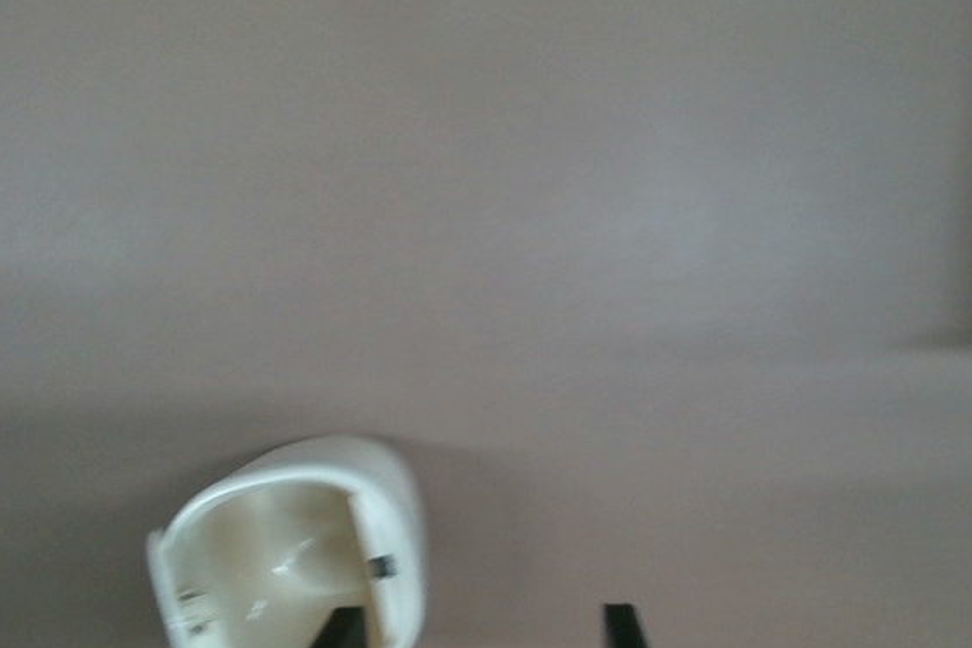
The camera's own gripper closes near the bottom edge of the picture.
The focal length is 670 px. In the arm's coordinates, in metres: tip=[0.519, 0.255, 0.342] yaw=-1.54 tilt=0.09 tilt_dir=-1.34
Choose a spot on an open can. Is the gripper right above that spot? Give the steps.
Open can: at (292, 570)
Going straight down, the gripper lands at: (479, 411)
Error right in the image ≈ -0.117 m
Error up in the image ≈ -0.084 m
Image right, in the arm's axes = (cos(yaw), sin(yaw)) = (cos(-1.54), sin(-1.54)) = (0.031, -1.000)
Image up, in the arm's axes = (-sin(yaw), cos(yaw)) = (1.000, 0.031)
Move = error right * image right + error up * image up = -0.117 * (0.031, -1.000) + (-0.084) * (1.000, 0.031) = (-0.088, 0.114) m
New position = tip + move = (0.519, 0.255) + (-0.088, 0.114) = (0.431, 0.369) m
Distance to move = sqrt((-0.088)^2 + 0.114^2) = 0.144 m
Lined up (within 0.02 m)? 0.144 >= 0.02, so no
